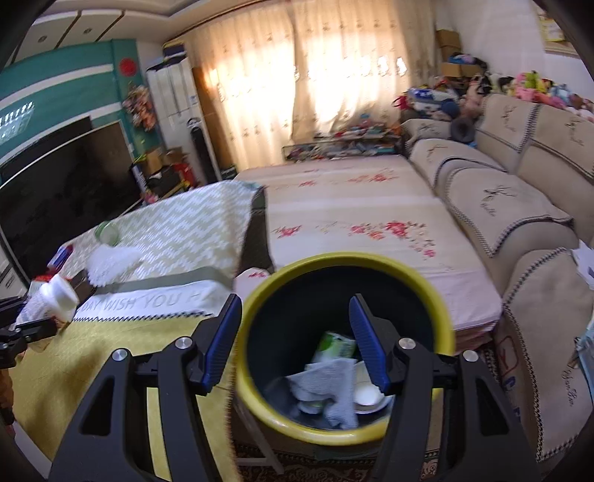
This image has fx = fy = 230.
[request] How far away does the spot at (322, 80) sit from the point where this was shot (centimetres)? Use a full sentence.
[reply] The distance between the lens and the spot at (322, 80) is 208.3 centimetres.
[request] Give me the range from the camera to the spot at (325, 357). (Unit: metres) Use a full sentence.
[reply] In this image, the depth of the spot at (325, 357) is roughly 0.320 metres.
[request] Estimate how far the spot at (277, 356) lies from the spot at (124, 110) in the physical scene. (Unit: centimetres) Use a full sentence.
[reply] The Euclidean distance from the spot at (124, 110) to the spot at (277, 356) measures 267.3 centimetres.
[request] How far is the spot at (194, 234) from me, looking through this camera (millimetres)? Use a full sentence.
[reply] Seen from the camera, the spot at (194, 234) lies at a depth of 322 millimetres.
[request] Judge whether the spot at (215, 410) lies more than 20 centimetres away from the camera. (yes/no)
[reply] no
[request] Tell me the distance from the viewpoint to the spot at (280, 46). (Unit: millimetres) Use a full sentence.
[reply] The spot at (280, 46) has a depth from the camera of 1863 millimetres.
